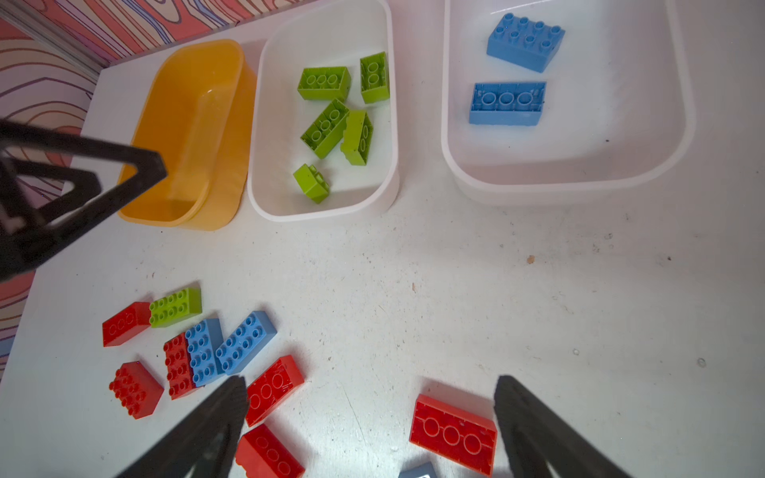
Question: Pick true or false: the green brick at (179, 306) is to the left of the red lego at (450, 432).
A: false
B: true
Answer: B

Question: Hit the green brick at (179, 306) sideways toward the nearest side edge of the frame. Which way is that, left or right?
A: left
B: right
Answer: A

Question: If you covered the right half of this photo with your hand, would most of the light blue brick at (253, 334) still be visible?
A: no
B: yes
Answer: B

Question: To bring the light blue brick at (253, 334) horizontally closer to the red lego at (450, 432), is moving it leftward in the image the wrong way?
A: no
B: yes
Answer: B

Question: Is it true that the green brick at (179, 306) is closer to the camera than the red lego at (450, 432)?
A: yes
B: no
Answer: B

